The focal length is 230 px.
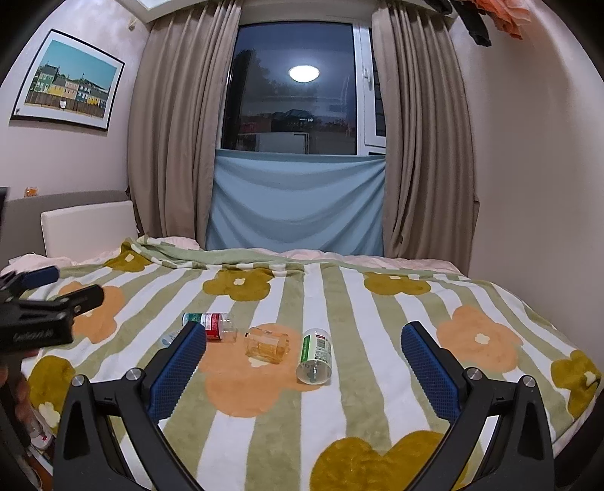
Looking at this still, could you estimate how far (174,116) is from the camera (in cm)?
96.3

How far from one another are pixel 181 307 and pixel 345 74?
159.2 cm

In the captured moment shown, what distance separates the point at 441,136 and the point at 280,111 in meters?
0.996

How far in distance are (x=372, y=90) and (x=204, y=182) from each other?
1.182 meters

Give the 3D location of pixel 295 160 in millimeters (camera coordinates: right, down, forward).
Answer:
(-38, -570, 1272)

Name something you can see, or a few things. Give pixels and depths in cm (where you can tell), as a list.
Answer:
- amber cup [267, 344]: 43.0 cm
- red-and-green cup [211, 325]: 47.3 cm
- green-labelled cup [315, 357]: 36.5 cm
- window [298, 91]

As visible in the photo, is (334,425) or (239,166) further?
(239,166)

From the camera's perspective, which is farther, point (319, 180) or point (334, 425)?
point (319, 180)

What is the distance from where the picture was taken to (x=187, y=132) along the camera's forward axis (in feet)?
3.322

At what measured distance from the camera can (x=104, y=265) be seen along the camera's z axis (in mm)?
690

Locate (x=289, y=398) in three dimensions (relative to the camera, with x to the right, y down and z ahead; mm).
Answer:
(-21, 237, 342)

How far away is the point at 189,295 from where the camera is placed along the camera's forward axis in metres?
0.677

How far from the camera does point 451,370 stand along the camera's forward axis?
6.6cm

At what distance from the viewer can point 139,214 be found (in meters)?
1.111

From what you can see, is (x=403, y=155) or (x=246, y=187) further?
(x=246, y=187)

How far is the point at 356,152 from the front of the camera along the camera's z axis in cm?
127.9

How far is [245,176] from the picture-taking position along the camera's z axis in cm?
128.3

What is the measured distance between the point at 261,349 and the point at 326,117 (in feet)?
4.435
